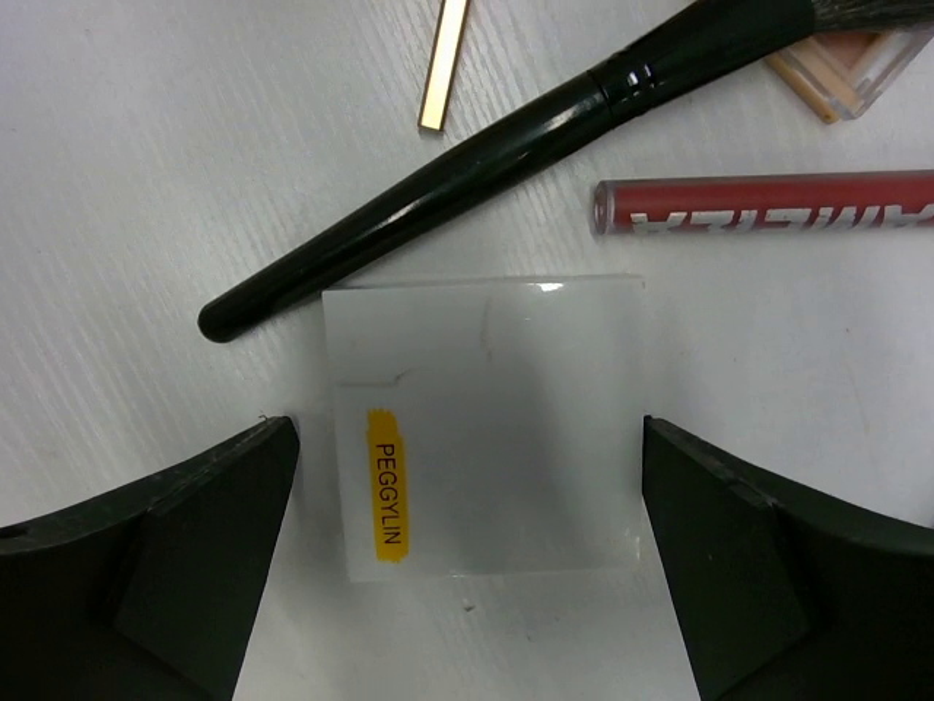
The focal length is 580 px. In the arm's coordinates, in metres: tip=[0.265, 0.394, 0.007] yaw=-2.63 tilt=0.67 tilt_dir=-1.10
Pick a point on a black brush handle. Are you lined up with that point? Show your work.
Black brush handle: at (715, 37)
Where the gripper would land if lowered straight down: (462, 428)
Offset right in the image ≈ 0.054 m
Offset up in the image ≈ 0.089 m
Image right, in the arm's axes = (cos(yaw), sin(yaw)) = (cos(-2.63), sin(-2.63)) = (-0.872, -0.490)
Image up, in the arm's axes = (-sin(yaw), cos(yaw)) = (0.490, -0.872)
Move = offset right × image right + offset up × image up = 0.054 × (-0.872, -0.490) + 0.089 × (0.490, -0.872) = (-0.003, -0.104) m
New position = tip + move = (0.265, 0.394) + (-0.003, -0.104) = (0.262, 0.290) m
Distance to move = √((-0.003)² + (-0.104)²) = 0.104 m
Lined up (within 0.02 m)? 0.104 ≥ 0.02, so no
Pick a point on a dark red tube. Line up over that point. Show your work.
Dark red tube: at (835, 200)
Where the gripper would land if lowered straight down: (462, 428)
Offset right in the image ≈ 0.087 m
Offset up in the image ≈ 0.057 m
Image right, in the arm's axes = (cos(yaw), sin(yaw)) = (cos(-2.63), sin(-2.63)) = (-0.872, -0.490)
Image up, in the arm's axes = (-sin(yaw), cos(yaw)) = (0.490, -0.872)
Move = offset right × image right + offset up × image up = 0.087 × (-0.872, -0.490) + 0.057 × (0.490, -0.872) = (-0.048, -0.092) m
New position = tip + move = (0.265, 0.394) + (-0.048, -0.092) = (0.217, 0.302) m
Distance to move = √((-0.048)² + (-0.092)²) = 0.104 m
Already lined up (within 0.02 m)? 0.104 ≥ 0.02, so no
